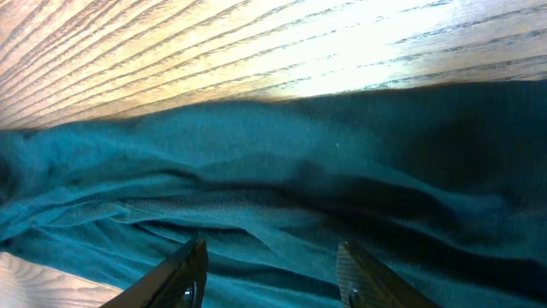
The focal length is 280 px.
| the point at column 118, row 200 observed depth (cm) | 21.5 |
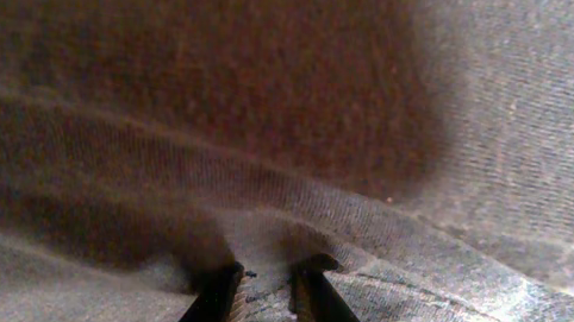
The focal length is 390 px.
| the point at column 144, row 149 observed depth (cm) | 6.6 |
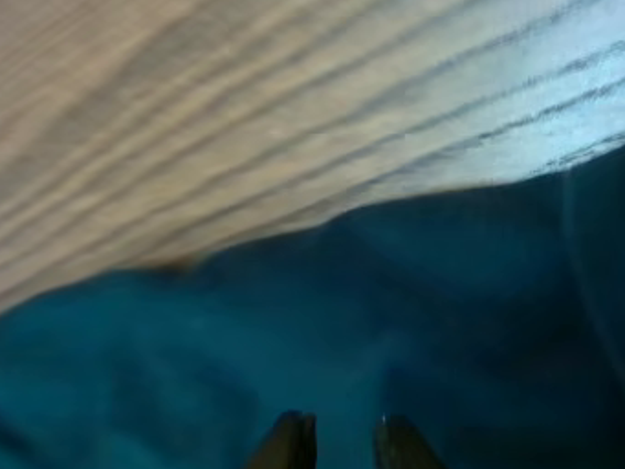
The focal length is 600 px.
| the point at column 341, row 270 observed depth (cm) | 15.1 |
